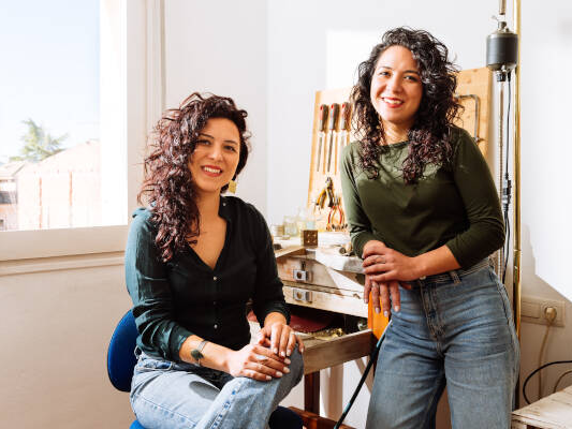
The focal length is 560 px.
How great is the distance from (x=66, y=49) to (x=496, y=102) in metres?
1.74

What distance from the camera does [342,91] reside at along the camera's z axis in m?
2.60

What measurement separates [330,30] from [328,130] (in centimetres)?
51

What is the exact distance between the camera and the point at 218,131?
4.71 ft

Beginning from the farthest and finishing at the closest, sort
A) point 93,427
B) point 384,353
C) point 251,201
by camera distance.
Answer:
point 251,201 > point 93,427 > point 384,353

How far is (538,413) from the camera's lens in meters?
1.53

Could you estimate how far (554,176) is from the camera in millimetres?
1985

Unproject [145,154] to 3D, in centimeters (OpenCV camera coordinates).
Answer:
(-64, -27, 257)

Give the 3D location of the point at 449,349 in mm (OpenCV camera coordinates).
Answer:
(425, 351, 1469)

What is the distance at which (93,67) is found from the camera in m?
2.45

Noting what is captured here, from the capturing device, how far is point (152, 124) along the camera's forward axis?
2.59 metres

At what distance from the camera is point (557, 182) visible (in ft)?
6.49

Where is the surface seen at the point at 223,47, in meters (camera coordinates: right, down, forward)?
(-0.32, -0.86, 2.89)

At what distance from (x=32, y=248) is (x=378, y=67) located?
1.50 m

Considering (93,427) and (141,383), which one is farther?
(93,427)

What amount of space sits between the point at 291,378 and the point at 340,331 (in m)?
0.98

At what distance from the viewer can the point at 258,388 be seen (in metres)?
1.18

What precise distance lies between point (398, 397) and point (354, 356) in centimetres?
34

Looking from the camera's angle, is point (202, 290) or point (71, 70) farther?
point (71, 70)

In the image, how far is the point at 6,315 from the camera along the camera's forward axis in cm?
213

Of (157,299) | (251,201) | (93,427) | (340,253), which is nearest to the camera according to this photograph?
(157,299)

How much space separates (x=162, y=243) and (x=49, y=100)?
4.18 feet

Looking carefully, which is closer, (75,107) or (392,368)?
(392,368)
